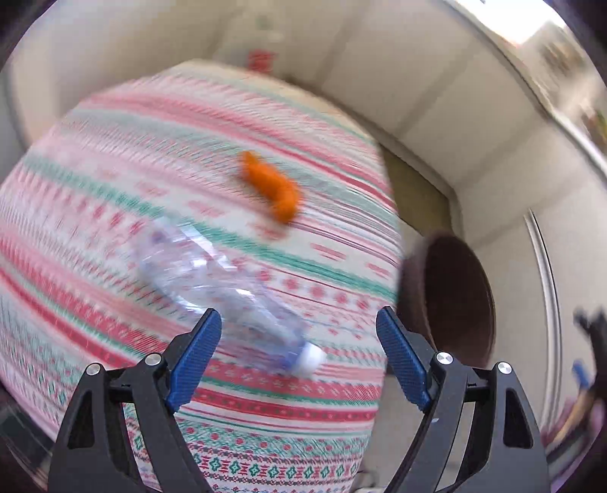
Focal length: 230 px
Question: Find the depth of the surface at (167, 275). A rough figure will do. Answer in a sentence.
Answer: The surface at (167, 275) has a depth from the camera of 19 cm.

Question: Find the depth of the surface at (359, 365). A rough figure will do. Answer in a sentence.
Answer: The surface at (359, 365) has a depth from the camera of 23 cm.

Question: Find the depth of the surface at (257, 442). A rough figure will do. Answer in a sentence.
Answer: The surface at (257, 442) has a depth from the camera of 16 cm.

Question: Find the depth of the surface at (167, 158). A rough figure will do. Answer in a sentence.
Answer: The surface at (167, 158) has a depth from the camera of 24 cm.

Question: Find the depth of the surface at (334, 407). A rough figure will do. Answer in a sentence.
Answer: The surface at (334, 407) has a depth from the camera of 20 cm.

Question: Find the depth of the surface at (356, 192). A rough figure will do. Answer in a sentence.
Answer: The surface at (356, 192) has a depth from the camera of 33 cm.

